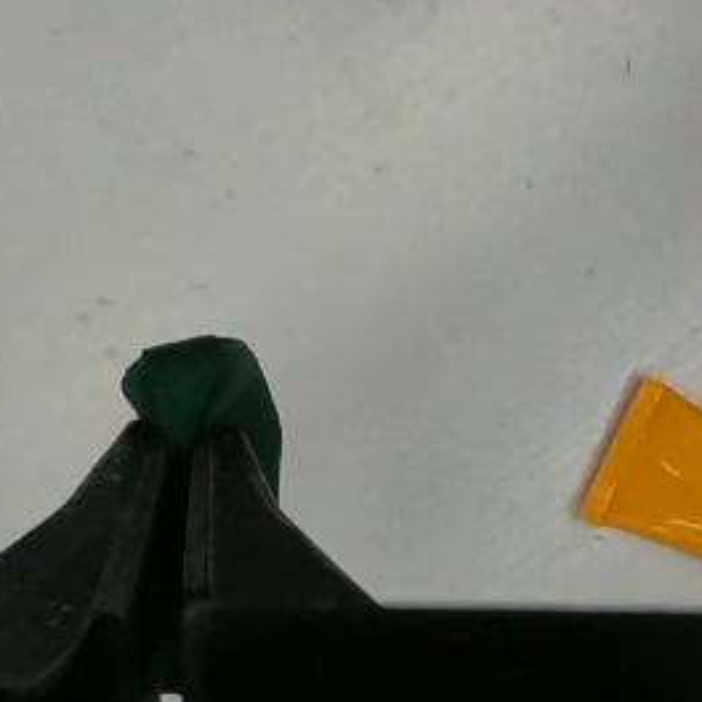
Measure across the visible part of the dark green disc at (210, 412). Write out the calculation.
Actual size ~ 1.7 cm
Edge pixels: (193, 452), (243, 340)
Apparent size = sqrt((243 - 193)**2 + (452 - 340)**2) = 123 px
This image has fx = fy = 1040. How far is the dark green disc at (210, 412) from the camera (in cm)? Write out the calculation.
Depth = focal length * actual size / apparent size = 1040 * 1.7 / 123 = 14.4 cm
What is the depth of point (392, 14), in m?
0.31
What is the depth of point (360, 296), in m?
0.31
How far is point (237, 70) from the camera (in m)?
0.31
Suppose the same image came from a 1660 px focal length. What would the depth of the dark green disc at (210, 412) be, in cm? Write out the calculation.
Depth = focal length * actual size / apparent size = 1660 * 1.7 / 123 = 22.9 cm
